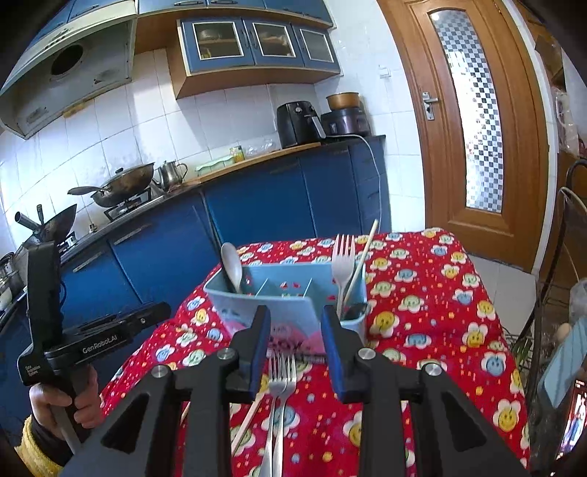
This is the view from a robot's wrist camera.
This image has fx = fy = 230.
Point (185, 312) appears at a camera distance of 16 inches.
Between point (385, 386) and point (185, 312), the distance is 17 inches.
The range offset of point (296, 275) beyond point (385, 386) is 9 inches.
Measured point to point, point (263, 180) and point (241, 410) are 33 inches apart.
